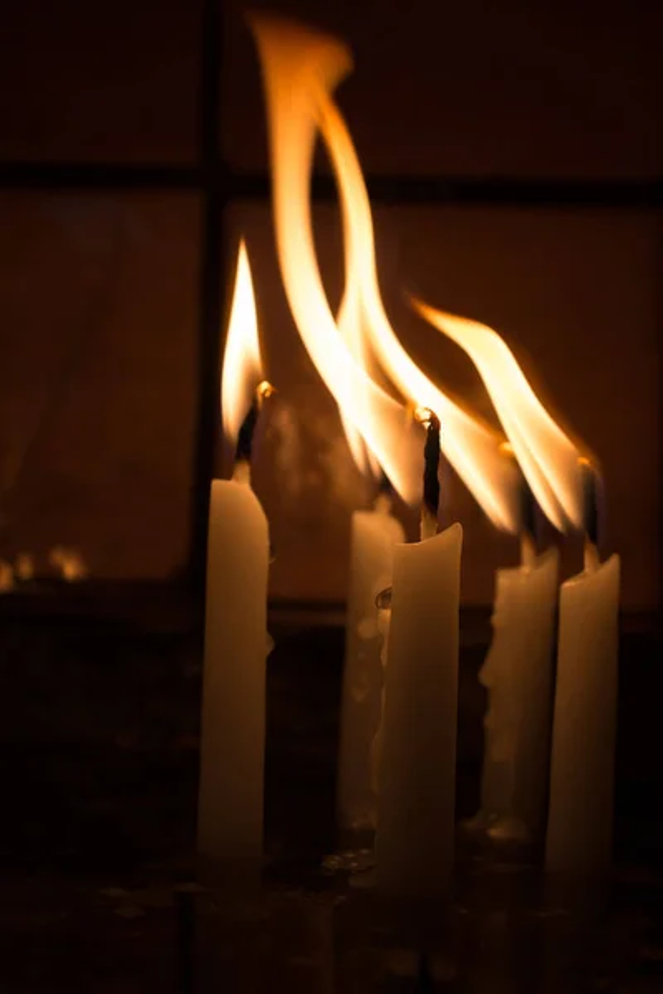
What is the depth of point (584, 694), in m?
0.920
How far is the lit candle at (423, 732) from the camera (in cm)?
87.0
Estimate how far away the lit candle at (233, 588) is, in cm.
92.4
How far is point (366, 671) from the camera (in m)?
0.964
